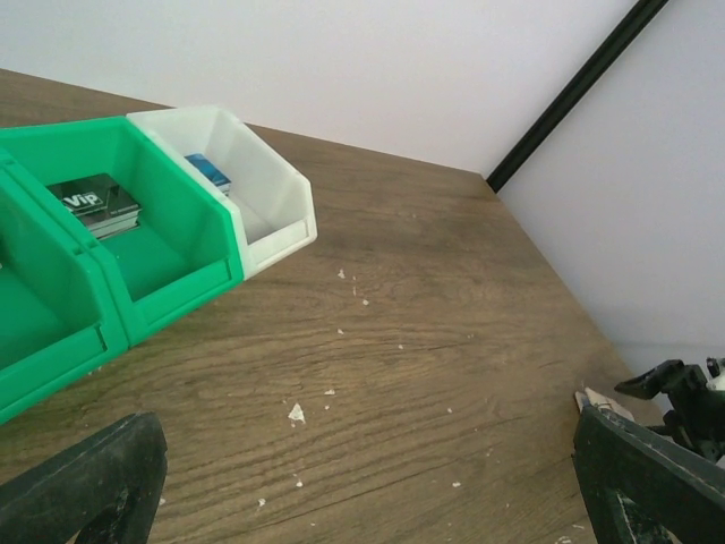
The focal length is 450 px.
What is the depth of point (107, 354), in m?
0.305
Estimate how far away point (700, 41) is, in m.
0.714
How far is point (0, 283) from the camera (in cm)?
32.7
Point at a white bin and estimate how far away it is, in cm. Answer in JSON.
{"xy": [267, 203], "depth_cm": 51.0}
